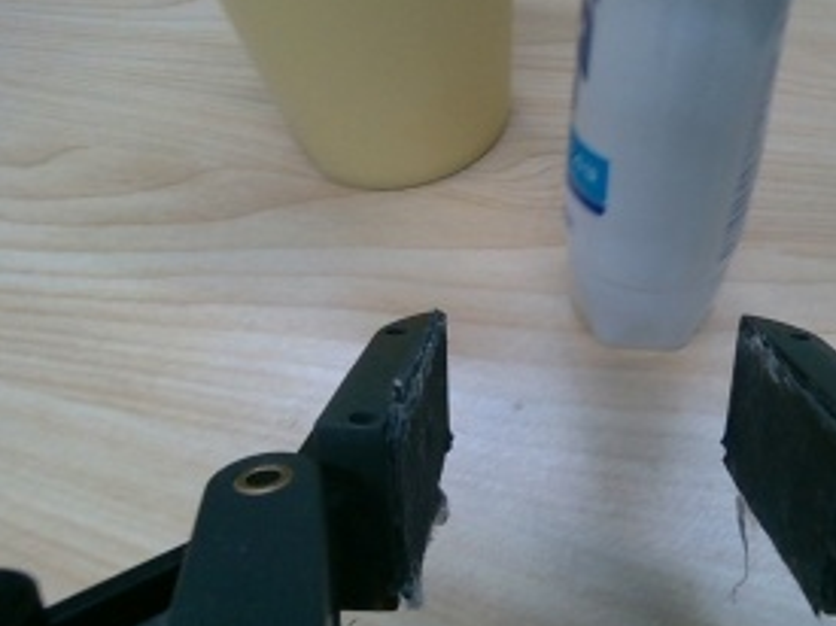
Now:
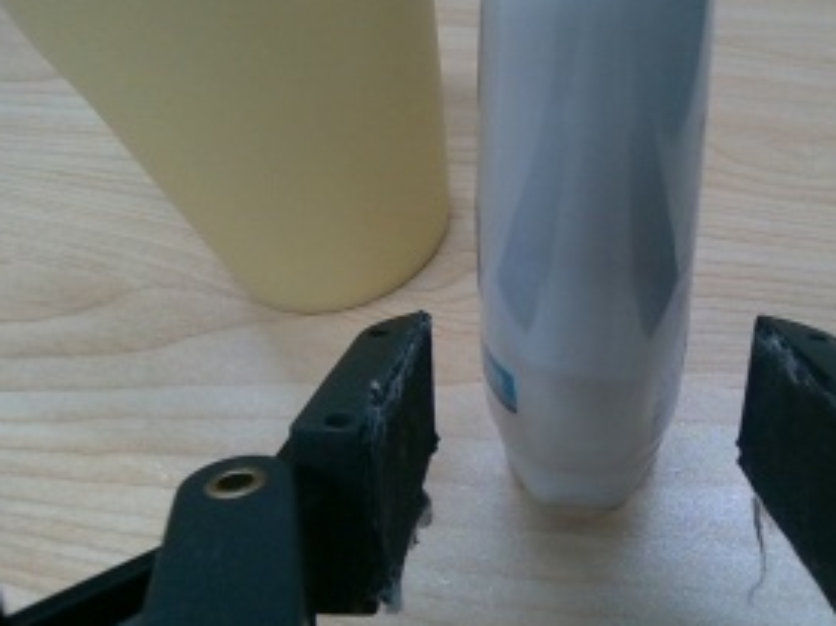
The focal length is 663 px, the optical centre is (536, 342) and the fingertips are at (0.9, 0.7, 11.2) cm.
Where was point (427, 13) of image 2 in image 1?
out of view
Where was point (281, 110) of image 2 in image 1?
out of view
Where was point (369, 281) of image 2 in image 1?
[434, 163]
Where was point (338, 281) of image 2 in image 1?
[406, 162]
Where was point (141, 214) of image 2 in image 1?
[212, 108]
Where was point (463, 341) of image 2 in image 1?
[527, 214]
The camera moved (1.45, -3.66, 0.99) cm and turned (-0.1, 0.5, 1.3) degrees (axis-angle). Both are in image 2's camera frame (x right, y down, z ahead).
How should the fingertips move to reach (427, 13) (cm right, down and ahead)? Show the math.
Same point in image 1: out of view, so can't triangulate
Depth by eye ≈ 14.5 cm
Right of the camera = (x − centre x) × depth / focal length = (427 − 536) × 14.5 / 663 = -2.4 cm
Down from the camera = (y − centre y) × depth / focal length = (13 − 342) × 14.5 / 663 = -7.2 cm
Offset = (right, down, depth) − fingertips = (-2.4, -7.2, 14.5) − (0.9, 0.7, 11.2) = (-3.3, -7.9, 3.3) cm
Between the fingers? no
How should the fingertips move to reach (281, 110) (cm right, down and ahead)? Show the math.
Same point in image 1: out of view, so can't triangulate
Depth by eye ≈ 12.8 cm
Right of the camera = (x − centre x) × depth / focal length = (281 − 536) × 12.8 / 663 = -4.9 cm
Down from the camera = (y − centre y) × depth / focal length = (110 − 342) × 12.8 / 663 = -4.5 cm
Offset = (right, down, depth) − fingertips = (-4.9, -4.5, 12.8) − (0.9, 0.7, 11.2) = (-5.8, -5.2, 1.6) cm
Between the fingers? no
